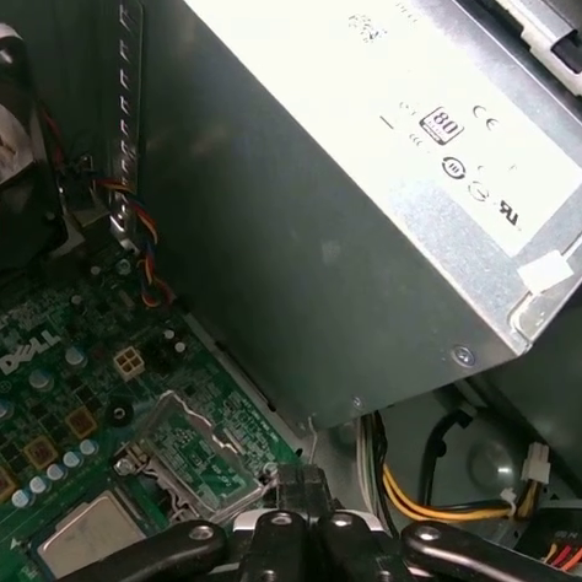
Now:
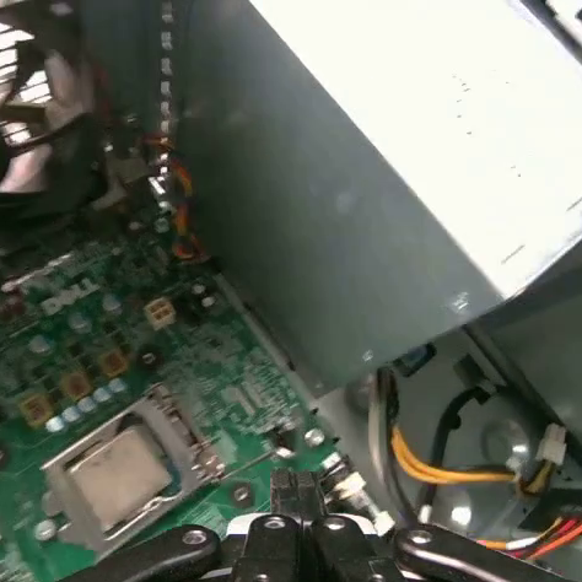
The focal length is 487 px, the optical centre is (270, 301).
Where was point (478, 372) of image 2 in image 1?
[458, 396]
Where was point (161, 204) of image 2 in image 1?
[122, 243]
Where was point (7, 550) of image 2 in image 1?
out of view
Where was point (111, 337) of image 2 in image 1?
[76, 393]
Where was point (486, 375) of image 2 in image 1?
[467, 397]
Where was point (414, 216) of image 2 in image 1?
[411, 268]
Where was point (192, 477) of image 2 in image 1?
hidden
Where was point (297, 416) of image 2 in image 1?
[282, 461]
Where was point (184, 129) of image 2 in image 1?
[145, 168]
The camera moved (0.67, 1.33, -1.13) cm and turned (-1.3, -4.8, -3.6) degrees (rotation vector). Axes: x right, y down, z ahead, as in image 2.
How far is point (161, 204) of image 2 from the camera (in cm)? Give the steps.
Match in image 1: (122, 243)
Lens distortion: small
Corrected for the turn = (122, 243) rotated by (1.3, 4.8, 3.6) degrees = (169, 225)
Shift in y = 225 - 204 = 21 px
Pixels from centre = 225 - 301 = -76 px
Depth = (focal length · move down - pixels from centre · move ahead) / shift = (487 · 1.33 - (-76) · (-1.13)) / 21 = (647.71 - 85.88) / 21 = 561.83 / 21 = 26.8 cm
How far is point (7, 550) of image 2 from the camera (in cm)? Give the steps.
Match in image 1: out of view, so can't triangulate
Estimated depth ≈ 19.3 cm
